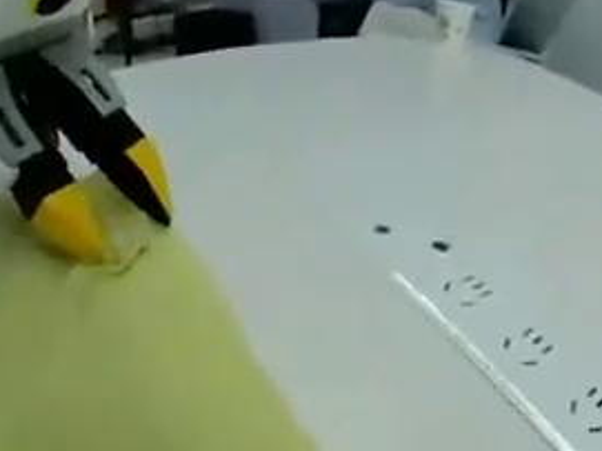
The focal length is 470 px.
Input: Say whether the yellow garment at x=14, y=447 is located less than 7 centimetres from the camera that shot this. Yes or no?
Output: no
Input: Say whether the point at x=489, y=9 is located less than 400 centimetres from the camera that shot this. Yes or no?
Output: yes
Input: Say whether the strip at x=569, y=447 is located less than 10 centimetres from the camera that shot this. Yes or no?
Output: no
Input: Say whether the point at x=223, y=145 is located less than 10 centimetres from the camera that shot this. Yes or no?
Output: no
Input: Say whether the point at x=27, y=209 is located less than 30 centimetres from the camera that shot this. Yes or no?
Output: yes
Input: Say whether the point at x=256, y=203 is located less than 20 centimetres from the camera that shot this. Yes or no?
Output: no
